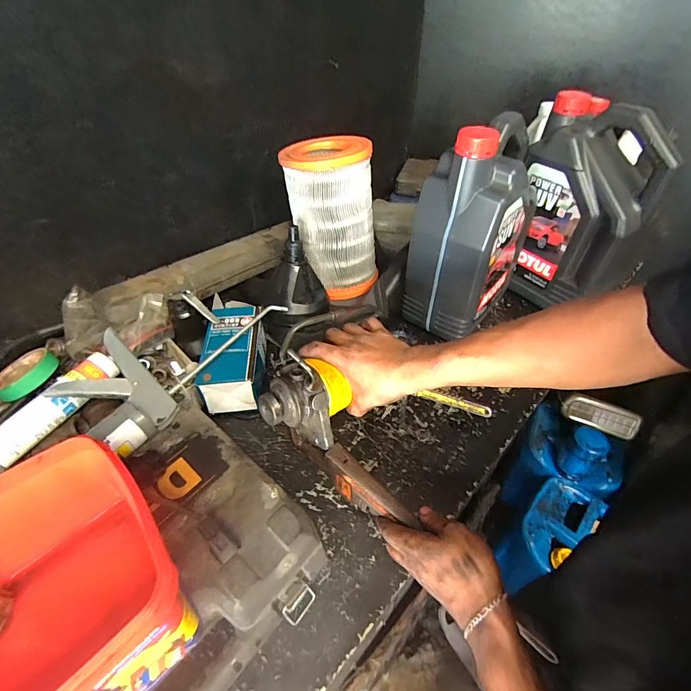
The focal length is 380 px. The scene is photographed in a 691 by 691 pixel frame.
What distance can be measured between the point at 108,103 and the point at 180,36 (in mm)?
154

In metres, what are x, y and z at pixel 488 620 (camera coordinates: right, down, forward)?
(0.118, 0.228, 0.311)

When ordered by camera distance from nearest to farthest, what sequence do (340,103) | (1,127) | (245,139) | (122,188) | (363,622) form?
(363,622)
(1,127)
(122,188)
(245,139)
(340,103)

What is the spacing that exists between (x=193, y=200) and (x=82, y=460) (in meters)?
0.527

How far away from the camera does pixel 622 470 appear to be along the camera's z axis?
1135 mm

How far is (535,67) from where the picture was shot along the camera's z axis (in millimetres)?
884

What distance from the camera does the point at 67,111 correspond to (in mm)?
537

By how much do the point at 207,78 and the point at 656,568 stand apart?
0.823 m

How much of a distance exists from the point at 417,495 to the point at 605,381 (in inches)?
10.68

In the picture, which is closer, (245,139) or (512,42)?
(245,139)

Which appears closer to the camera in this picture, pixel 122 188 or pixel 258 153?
pixel 122 188

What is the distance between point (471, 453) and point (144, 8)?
2.605ft

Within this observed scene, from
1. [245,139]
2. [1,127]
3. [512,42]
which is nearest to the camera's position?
[1,127]

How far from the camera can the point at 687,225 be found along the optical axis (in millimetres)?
939

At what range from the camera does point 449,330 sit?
0.690 meters

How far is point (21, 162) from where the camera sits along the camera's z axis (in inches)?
20.80

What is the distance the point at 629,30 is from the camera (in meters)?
0.793

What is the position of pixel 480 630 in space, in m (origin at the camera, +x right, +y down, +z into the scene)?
(0.112, 0.236, 0.311)

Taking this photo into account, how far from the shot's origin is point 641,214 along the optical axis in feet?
1.927

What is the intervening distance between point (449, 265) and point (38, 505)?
0.585 metres

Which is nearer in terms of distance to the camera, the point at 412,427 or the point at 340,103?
the point at 412,427

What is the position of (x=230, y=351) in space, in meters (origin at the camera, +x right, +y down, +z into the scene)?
(-0.180, 0.010, 0.588)

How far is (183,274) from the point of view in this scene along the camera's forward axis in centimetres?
68.2
